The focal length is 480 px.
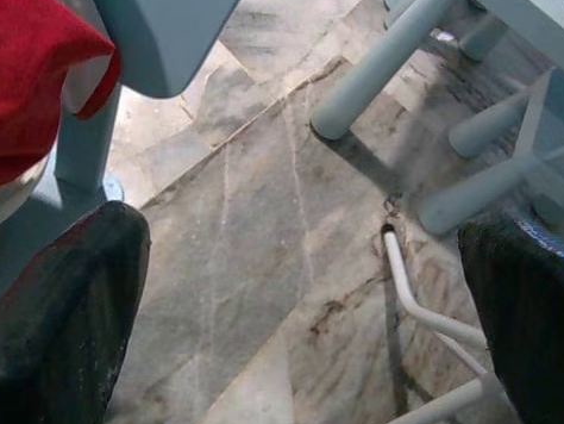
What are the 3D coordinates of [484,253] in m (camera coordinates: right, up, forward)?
(0.038, -0.008, 0.092)

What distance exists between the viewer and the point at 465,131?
1171mm

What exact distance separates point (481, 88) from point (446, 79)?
0.395 feet

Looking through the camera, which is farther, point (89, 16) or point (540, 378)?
point (89, 16)

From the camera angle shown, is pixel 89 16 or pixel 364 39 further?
pixel 364 39

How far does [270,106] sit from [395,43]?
0.314 meters

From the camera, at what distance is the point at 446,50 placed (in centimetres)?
138.0

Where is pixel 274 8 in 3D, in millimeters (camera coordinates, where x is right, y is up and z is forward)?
(-20, 505, 1173)

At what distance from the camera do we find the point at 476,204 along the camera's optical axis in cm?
98.1

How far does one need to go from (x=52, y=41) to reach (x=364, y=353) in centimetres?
83.4

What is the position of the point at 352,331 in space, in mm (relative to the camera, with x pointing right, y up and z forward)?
(132, -224, 909)

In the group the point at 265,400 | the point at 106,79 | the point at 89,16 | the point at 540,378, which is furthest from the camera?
the point at 265,400

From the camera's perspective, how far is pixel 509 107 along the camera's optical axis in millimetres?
1072

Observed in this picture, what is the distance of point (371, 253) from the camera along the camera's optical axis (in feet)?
3.255

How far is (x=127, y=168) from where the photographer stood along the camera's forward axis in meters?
0.868

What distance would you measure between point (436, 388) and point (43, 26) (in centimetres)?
94.0

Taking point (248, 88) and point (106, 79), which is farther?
point (248, 88)

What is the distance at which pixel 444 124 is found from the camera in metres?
1.241

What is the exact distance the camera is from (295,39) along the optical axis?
3.796ft

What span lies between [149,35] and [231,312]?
1.935 feet

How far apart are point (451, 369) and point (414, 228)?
295 mm

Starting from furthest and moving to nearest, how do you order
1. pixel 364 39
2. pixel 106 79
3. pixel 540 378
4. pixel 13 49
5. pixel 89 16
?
pixel 364 39
pixel 106 79
pixel 89 16
pixel 13 49
pixel 540 378

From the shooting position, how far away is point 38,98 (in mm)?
173
